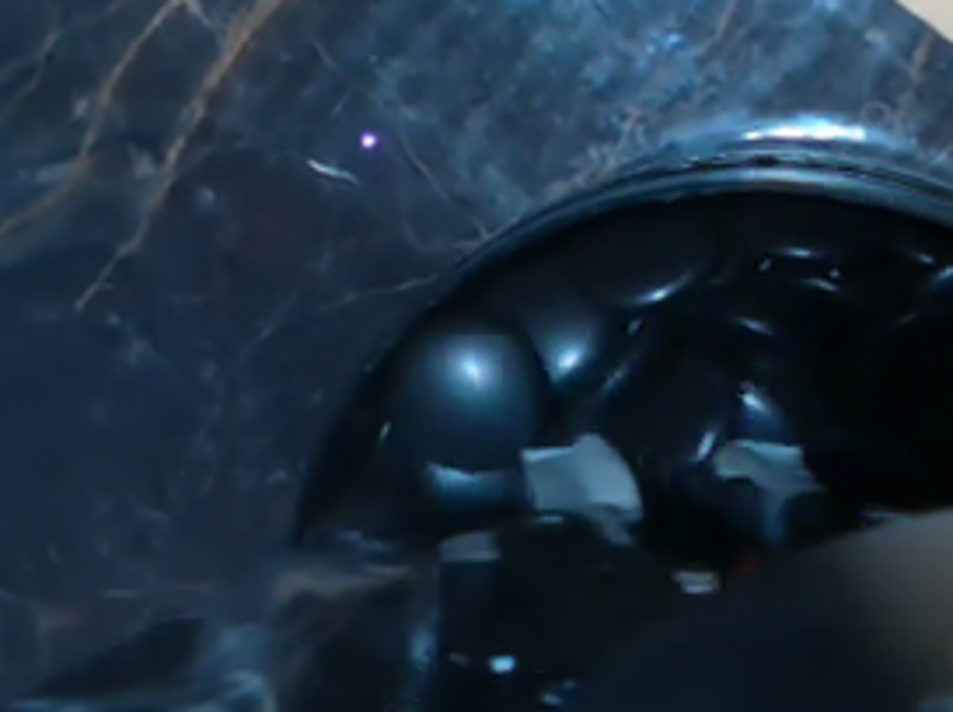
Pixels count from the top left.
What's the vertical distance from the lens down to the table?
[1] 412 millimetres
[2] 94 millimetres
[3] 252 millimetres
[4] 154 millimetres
[3] 252 millimetres
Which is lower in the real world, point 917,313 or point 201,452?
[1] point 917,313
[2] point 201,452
[2] point 201,452
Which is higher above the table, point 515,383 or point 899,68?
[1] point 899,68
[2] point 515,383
[2] point 515,383
